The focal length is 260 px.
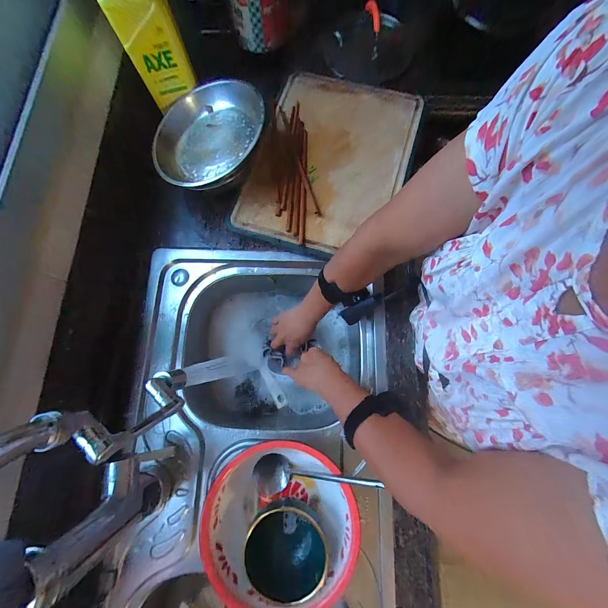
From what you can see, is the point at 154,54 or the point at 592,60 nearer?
the point at 592,60

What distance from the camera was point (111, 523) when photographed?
301mm

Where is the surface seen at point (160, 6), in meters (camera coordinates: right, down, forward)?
(-0.209, -0.432, 0.385)

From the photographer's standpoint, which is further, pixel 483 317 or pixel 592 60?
pixel 483 317

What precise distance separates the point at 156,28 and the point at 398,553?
0.844m

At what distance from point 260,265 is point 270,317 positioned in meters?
0.146

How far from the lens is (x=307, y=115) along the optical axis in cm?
52.5

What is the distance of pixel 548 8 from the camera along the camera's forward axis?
2.135 feet

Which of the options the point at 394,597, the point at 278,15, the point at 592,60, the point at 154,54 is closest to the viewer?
the point at 592,60

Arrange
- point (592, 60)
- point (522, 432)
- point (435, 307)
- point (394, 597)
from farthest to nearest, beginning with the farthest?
point (394, 597)
point (435, 307)
point (522, 432)
point (592, 60)

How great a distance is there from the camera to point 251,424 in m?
0.531

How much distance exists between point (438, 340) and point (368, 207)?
284mm

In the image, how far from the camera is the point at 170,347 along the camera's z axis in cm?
47.1

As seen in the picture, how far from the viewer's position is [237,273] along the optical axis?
0.506 meters

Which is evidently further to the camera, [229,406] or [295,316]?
[229,406]

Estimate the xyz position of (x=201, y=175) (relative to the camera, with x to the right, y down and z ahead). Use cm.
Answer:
(-18.2, -22.8, 47.1)

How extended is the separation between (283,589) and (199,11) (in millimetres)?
1010

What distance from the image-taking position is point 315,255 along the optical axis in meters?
0.484

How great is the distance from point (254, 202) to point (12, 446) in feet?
1.468

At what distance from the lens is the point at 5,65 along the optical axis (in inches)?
16.48

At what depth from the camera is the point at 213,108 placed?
0.490 m

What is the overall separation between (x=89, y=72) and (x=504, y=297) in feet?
2.174

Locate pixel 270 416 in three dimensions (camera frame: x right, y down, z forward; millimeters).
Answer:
(-69, 233, 546)
